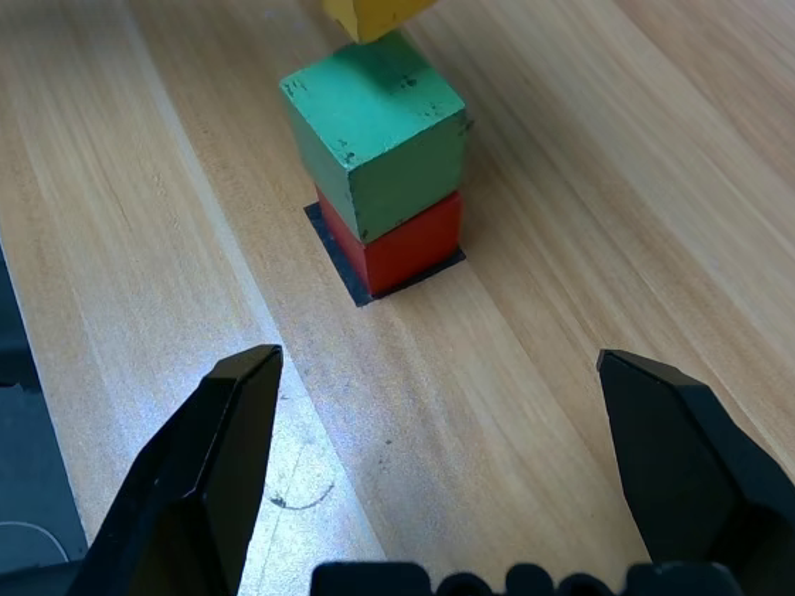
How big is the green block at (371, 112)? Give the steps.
True size ~ 5.4 cm
Opposite edges: (336, 54), (427, 206)
Size in pixels = sqrt((427 - 336)**2 + (206 - 54)**2) = 177 px
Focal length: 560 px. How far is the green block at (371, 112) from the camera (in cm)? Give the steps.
Distance from the camera = focal length * true size / size in pixels = 560 * 5.4 / 177 = 17.1 cm
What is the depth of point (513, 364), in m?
0.212
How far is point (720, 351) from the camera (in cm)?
21.0
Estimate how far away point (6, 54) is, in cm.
28.5
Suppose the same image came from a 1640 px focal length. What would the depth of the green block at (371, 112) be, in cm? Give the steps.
Distance from the camera = focal length * true size / size in pixels = 1640 * 5.4 / 177 = 50.0 cm
